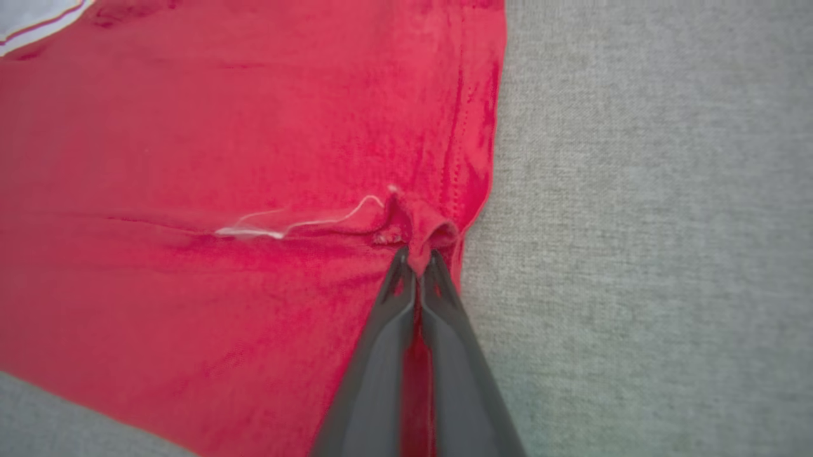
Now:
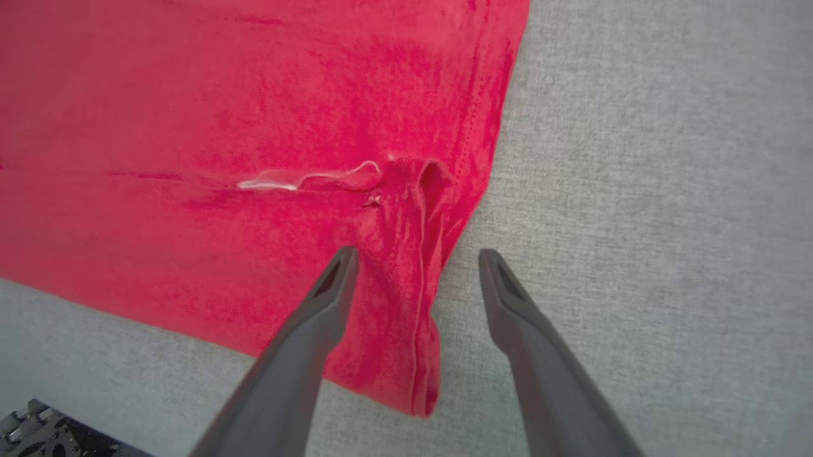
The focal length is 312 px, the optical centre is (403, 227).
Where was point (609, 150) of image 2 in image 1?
[733, 434]
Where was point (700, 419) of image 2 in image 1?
out of view
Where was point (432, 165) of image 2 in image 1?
moved
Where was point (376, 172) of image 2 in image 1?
moved
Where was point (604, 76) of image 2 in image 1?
[708, 308]
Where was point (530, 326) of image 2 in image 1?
on the gripper
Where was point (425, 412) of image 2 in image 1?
out of view
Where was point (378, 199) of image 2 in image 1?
moved
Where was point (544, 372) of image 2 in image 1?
on the gripper
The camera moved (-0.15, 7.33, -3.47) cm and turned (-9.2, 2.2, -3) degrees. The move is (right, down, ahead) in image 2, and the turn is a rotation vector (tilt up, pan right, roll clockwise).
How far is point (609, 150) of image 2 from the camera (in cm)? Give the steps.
Same point in image 1: (733, 434)
Lens distortion: too large to triangulate
Estimated depth ≈ 11.8 cm
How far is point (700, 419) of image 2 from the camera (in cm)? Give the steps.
Same point in image 1: out of view, so can't triangulate
Estimated depth ≈ 10.3 cm
